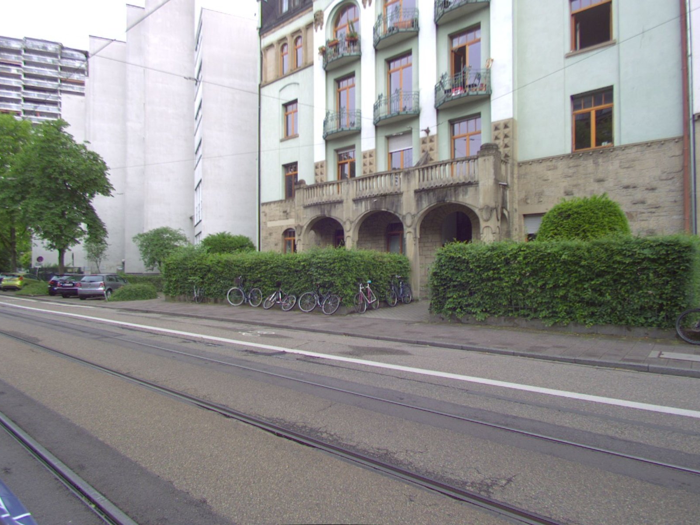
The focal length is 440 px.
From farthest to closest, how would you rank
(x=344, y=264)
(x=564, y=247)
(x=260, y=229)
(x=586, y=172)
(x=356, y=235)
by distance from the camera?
(x=260, y=229) > (x=356, y=235) > (x=586, y=172) > (x=344, y=264) > (x=564, y=247)

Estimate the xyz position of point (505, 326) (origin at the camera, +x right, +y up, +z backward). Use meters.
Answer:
(3.75, -1.49, -10.69)

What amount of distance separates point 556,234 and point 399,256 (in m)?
6.52

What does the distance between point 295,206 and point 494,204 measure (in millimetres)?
9704

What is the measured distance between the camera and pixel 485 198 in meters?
15.2

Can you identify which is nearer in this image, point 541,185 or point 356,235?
point 541,185

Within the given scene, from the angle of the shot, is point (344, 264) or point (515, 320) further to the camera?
point (344, 264)

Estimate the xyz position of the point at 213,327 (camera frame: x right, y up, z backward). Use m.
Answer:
(-4.00, -1.86, -12.68)

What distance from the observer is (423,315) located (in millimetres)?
14113

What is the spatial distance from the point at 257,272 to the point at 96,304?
493 inches

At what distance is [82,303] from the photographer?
23.8 m

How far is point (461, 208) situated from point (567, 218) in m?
6.49

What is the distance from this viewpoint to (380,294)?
1528 cm

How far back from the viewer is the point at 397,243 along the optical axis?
19.7m

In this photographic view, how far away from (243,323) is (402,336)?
204 inches

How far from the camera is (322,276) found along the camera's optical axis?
1438 cm

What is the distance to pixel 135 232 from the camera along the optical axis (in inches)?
1561

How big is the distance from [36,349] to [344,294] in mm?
8120

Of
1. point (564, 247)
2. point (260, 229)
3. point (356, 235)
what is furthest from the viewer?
point (260, 229)

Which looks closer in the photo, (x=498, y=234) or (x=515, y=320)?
(x=515, y=320)

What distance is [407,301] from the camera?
16.8 metres

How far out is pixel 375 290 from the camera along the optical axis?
15.2 m

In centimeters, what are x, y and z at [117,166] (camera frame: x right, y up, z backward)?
(-2496, 996, -4571)
